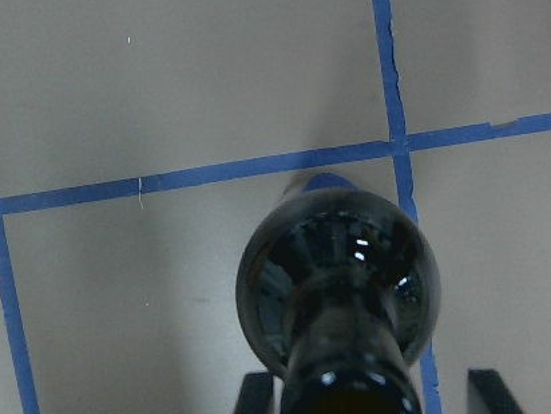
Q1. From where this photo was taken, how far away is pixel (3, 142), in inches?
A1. ~14.6 in

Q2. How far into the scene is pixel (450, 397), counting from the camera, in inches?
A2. ~14.8 in

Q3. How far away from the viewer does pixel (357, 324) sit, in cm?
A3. ~15.2 cm

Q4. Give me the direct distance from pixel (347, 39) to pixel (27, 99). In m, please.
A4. ~0.188 m

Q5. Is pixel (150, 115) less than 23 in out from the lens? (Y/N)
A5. Y

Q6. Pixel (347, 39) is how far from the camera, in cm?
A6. ~34.9 cm

